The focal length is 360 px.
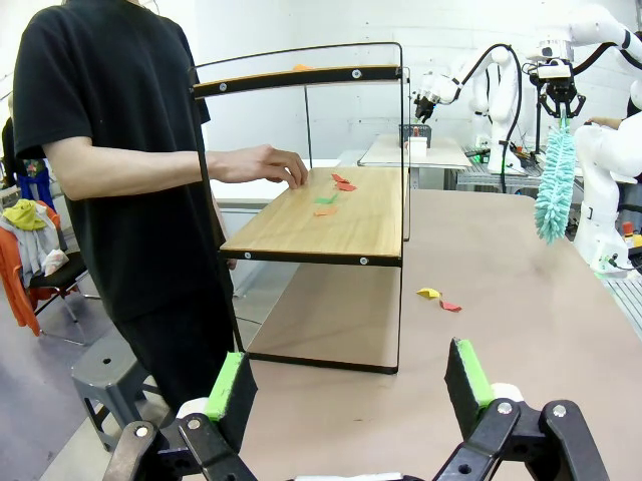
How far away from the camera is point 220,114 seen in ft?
6.573

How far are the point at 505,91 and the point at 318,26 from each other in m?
2.110

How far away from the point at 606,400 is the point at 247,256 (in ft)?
1.534

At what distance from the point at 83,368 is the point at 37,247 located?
1.218 meters

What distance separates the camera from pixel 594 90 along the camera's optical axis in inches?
105.20

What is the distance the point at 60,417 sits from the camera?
4.128ft

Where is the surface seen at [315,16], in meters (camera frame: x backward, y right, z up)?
(-2.956, -0.125, 2.327)

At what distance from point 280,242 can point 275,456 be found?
0.751 ft

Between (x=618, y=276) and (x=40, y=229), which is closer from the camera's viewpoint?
(x=618, y=276)

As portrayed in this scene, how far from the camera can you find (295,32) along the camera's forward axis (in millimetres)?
3044

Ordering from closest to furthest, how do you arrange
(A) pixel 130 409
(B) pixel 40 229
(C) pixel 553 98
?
1. (C) pixel 553 98
2. (A) pixel 130 409
3. (B) pixel 40 229

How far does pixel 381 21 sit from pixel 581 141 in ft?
9.338

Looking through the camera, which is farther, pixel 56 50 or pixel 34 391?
pixel 34 391

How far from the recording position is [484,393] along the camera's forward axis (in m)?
0.100

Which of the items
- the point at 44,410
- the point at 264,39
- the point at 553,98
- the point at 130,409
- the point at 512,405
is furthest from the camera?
the point at 264,39

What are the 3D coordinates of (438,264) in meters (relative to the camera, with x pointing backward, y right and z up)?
(-0.659, 0.208, -0.012)

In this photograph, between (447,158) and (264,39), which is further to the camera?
(264,39)

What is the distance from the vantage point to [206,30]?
169.7 cm

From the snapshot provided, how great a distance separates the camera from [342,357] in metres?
0.457

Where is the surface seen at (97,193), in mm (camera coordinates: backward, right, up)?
(-434, -325, 90)

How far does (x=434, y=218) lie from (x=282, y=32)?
281.8 centimetres

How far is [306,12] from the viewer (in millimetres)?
2944

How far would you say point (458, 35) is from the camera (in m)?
2.815
